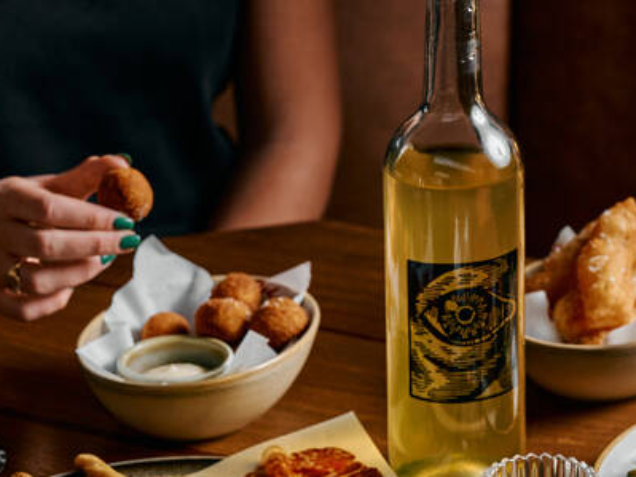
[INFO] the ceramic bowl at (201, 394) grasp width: 12 centimetres
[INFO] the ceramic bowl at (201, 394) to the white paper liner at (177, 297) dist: 12 centimetres
